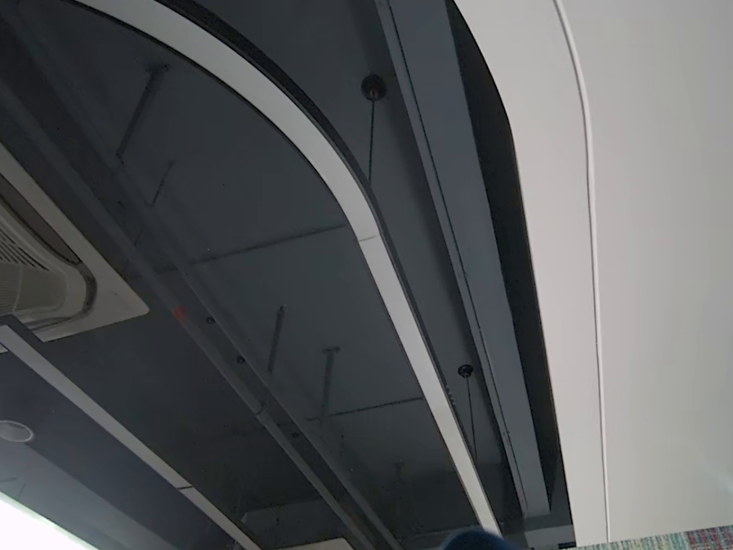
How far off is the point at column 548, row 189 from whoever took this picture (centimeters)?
The range from the camera to the point at column 548, row 189 is 166.0 cm.

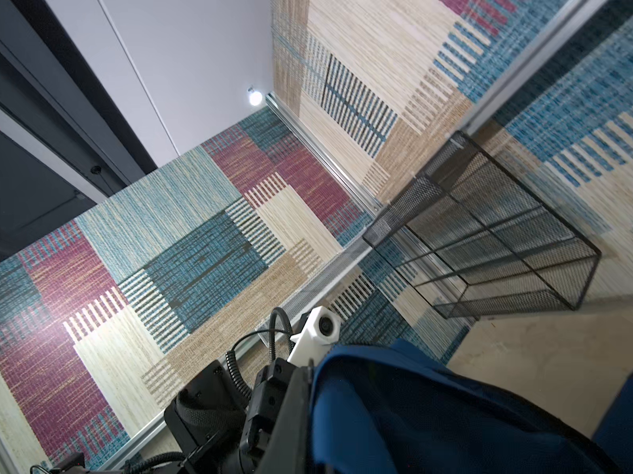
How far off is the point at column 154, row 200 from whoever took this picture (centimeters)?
The range from the camera to the point at column 154, row 200 is 77.4 cm.

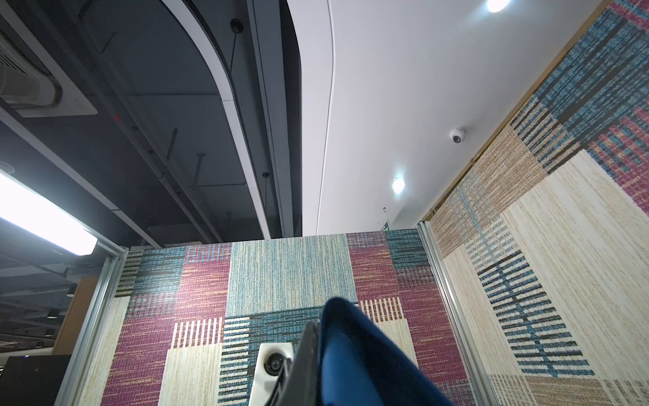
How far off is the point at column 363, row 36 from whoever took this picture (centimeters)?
The range from the camera to the point at column 363, row 36 is 139.7 cm.

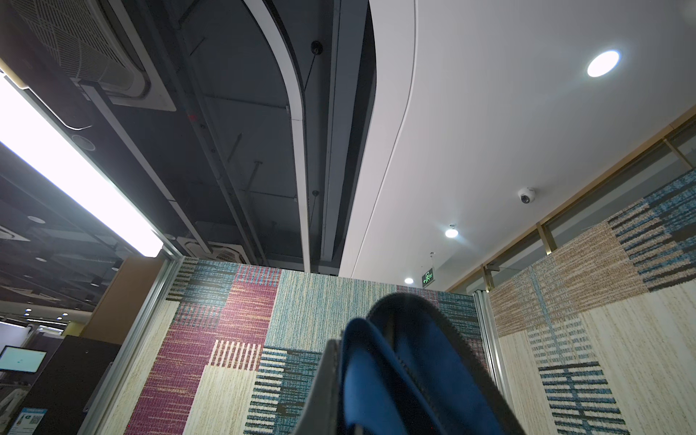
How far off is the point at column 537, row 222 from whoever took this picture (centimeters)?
The range from the camera to the point at column 537, row 222 is 226.4 cm.

